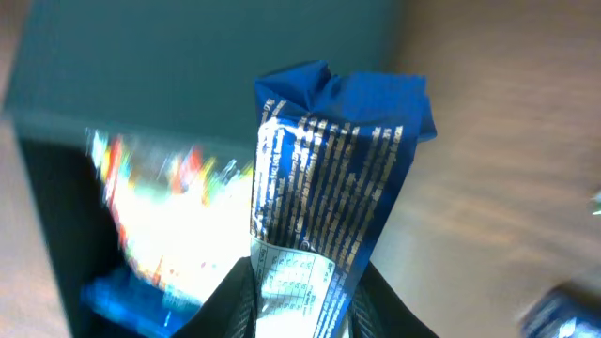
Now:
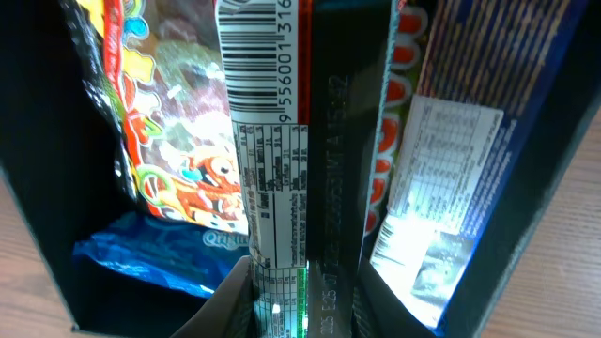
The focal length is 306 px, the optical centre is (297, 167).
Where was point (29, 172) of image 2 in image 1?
[59, 243]
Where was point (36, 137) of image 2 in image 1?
[66, 221]
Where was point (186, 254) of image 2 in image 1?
[152, 304]
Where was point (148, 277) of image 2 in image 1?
[126, 318]
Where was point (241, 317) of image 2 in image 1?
on the gripper
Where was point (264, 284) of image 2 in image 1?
moved
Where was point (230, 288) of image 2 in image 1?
on the gripper
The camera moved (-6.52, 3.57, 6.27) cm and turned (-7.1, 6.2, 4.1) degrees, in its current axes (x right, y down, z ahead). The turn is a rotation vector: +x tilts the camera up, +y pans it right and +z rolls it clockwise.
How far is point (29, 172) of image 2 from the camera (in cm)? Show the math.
In image 1: (59, 243)
Lens distortion: small
With the camera's turn undone = (59, 243) rotated by (7.1, -6.2, -4.1) degrees = (14, 228)
Disparity in y = 228 - 172 = 56 px
Pixels from centre = 228 - 167 = 61 px
Depth = (focal length · move down - pixels from centre · move ahead) / disparity = (306 · 3.57 - 61 · 6.27) / 56 = (1092.42 - 382.47) / 56 = 709.95 / 56 = 12.7 cm
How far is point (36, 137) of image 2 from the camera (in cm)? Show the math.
In image 1: (66, 221)
Lens distortion: small
With the camera's turn undone = (66, 221) rotated by (7.1, -6.2, -4.1) degrees = (18, 204)
Disparity in y = 204 - 137 = 67 px
Pixels from centre = 204 - 167 = 37 px
Depth = (focal length · move down - pixels from centre · move ahead) / disparity = (306 · 3.57 - 37 · 6.27) / 67 = (1092.42 - 231.99) / 67 = 860.43 / 67 = 12.8 cm
